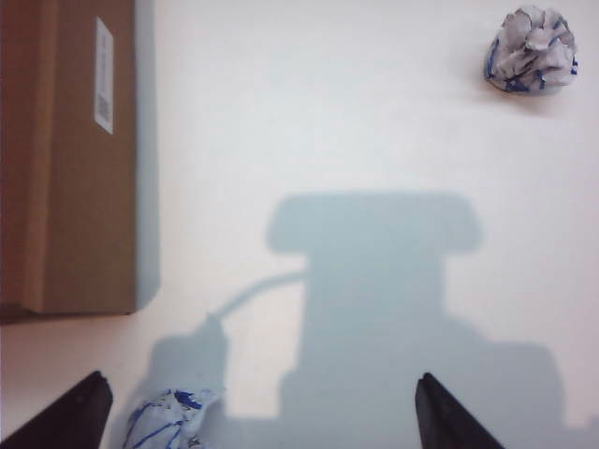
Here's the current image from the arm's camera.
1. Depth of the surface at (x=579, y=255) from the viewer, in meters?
0.172 m
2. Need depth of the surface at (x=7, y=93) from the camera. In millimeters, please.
123 mm
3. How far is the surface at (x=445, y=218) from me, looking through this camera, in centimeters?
17.7 cm
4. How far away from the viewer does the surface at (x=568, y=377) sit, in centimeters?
16.5 cm
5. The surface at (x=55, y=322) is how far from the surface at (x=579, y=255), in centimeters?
21.5 cm
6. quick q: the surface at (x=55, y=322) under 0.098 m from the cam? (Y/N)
N
